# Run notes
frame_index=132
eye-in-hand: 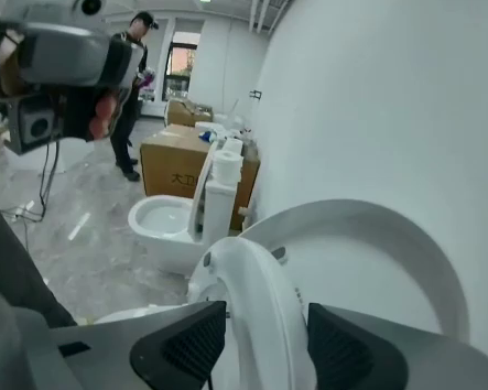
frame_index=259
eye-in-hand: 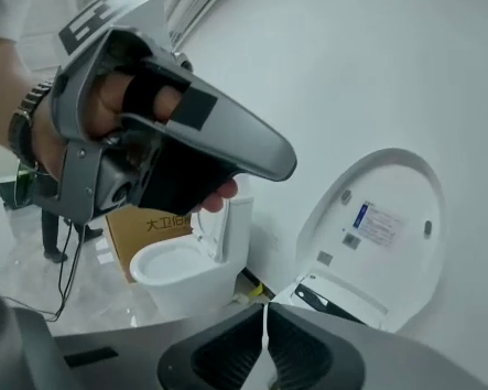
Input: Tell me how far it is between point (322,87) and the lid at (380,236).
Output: 24.8 in
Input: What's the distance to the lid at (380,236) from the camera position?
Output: 15.5 in
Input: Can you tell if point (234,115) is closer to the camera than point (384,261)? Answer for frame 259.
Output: yes
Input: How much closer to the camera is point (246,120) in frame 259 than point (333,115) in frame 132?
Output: 9.9 in
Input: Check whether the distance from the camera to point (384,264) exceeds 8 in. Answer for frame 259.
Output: yes
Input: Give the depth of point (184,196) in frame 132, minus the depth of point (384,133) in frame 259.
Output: 34.2 in
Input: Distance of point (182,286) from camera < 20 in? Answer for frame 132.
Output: no
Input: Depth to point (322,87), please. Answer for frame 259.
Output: 24.2 in
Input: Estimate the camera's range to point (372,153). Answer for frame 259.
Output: 16.2 in
